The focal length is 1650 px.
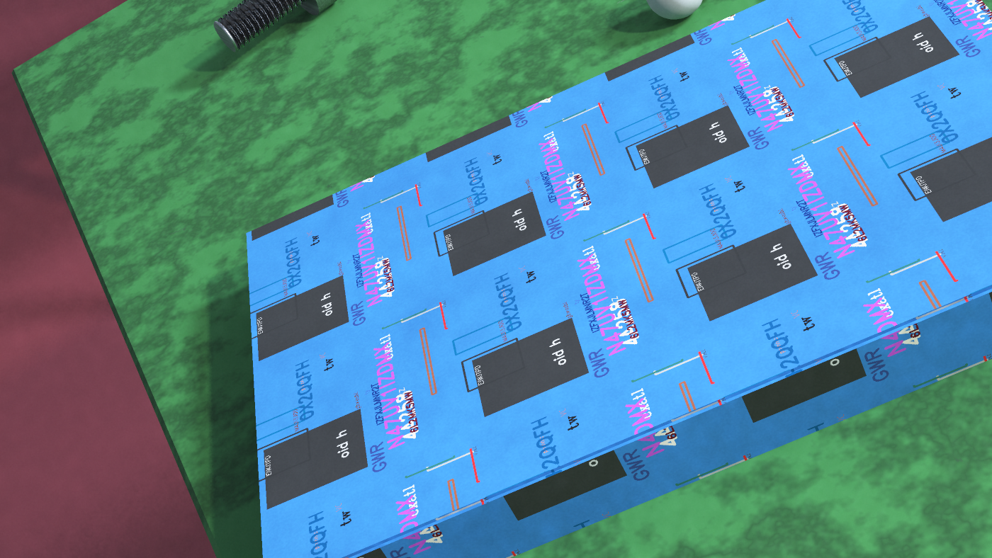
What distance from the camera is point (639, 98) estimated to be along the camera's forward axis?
20.33 inches

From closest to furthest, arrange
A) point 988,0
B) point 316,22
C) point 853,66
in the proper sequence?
1. point 853,66
2. point 988,0
3. point 316,22

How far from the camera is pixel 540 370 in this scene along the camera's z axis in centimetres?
44.0

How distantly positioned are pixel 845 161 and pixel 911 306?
64 millimetres

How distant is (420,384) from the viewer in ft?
1.494

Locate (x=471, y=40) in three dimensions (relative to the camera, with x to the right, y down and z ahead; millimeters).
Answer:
(-9, -91, 632)

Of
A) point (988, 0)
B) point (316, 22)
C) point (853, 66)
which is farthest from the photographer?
point (316, 22)

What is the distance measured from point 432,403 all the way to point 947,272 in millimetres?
140

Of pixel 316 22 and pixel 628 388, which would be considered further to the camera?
pixel 316 22

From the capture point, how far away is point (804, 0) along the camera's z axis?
0.520 metres

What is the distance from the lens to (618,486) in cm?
41.6

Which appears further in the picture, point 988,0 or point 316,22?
point 316,22

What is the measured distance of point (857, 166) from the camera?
45.0 cm

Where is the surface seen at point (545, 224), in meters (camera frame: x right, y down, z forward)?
(0.015, -0.016, 0.487)

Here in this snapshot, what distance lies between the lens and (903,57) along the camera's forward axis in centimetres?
47.7

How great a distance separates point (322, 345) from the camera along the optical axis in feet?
1.597

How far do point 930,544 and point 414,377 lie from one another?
0.495 feet

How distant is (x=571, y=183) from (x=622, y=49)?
104 millimetres

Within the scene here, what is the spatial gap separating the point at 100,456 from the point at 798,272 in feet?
4.265

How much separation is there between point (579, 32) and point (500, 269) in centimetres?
15.5

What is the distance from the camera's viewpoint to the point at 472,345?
459mm

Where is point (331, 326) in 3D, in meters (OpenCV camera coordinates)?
(-0.049, 0.014, 0.493)
